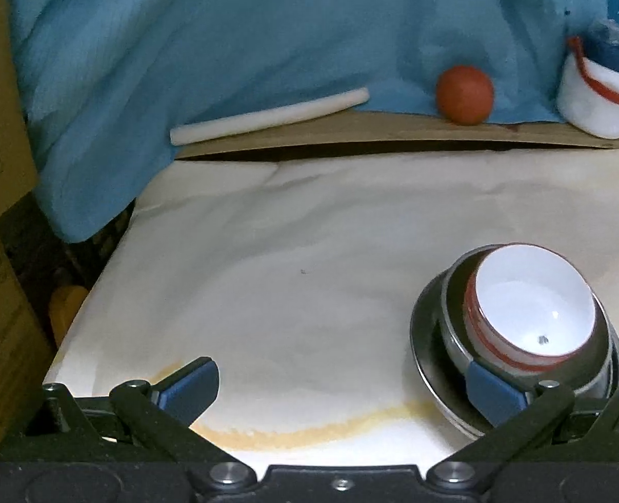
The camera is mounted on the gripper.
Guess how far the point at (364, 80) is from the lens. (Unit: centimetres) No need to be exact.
43
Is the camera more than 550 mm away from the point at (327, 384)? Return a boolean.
false
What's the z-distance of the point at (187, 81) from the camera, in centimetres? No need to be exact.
37
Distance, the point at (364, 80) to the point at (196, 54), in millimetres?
202
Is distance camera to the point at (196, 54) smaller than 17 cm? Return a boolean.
false
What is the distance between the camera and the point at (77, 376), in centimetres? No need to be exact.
23
